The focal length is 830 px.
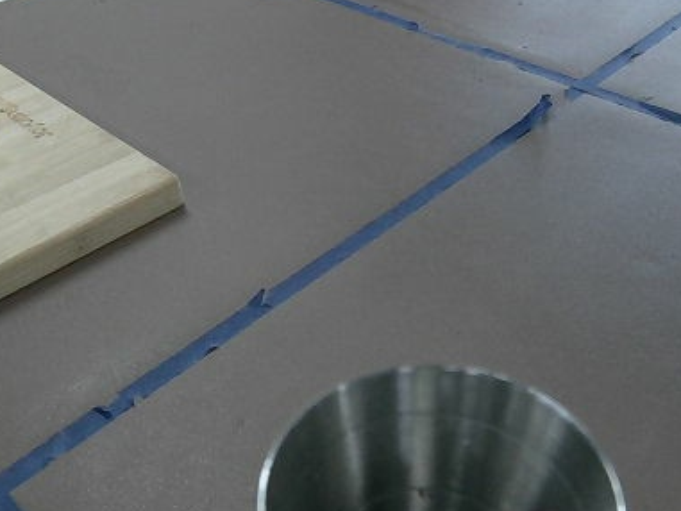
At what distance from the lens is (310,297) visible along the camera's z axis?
366 mm

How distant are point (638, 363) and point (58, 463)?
22.5 cm

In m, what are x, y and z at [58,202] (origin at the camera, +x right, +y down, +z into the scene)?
(-0.134, -0.025, 0.399)

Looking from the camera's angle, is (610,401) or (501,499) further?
(610,401)

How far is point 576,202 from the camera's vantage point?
414 millimetres

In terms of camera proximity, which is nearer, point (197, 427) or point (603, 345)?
point (197, 427)

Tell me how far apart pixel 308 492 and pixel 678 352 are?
0.746 feet

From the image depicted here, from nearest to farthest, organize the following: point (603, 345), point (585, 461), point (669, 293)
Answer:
point (585, 461) < point (603, 345) < point (669, 293)

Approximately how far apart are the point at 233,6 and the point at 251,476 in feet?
1.383

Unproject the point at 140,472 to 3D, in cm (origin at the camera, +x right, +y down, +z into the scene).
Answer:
(-7.1, 7.8, 29.5)

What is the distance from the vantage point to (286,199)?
1.397 feet

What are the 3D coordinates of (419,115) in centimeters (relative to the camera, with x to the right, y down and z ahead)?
(4.6, -8.2, 48.8)

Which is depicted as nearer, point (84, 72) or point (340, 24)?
point (84, 72)

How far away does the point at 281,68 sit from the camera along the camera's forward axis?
1.767 feet

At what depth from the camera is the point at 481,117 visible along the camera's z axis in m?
0.484

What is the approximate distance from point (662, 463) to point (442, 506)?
0.497 feet

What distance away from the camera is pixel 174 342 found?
34.7 centimetres

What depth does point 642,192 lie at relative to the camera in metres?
0.419

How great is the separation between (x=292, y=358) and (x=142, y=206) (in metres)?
0.122

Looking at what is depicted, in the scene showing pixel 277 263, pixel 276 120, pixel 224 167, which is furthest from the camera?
pixel 276 120

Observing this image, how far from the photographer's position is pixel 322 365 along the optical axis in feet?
1.094

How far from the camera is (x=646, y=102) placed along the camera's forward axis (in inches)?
19.31

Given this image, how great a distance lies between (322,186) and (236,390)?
0.473 ft
